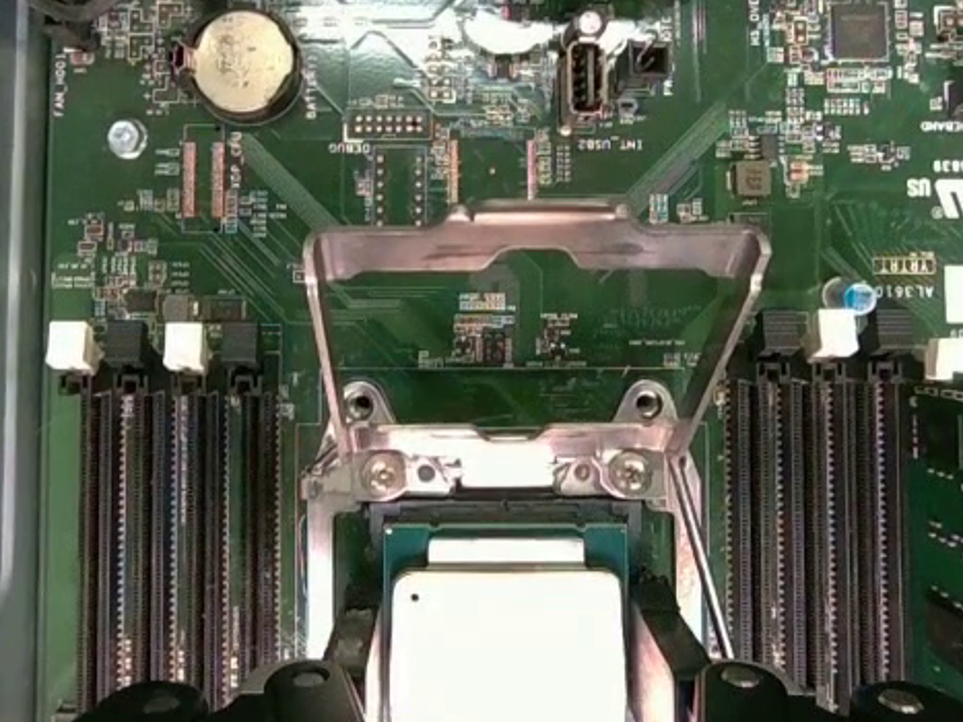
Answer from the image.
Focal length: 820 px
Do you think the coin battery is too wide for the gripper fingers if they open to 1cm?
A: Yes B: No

A

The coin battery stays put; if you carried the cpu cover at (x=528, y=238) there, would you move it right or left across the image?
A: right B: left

B

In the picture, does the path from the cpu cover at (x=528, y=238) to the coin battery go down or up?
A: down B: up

B

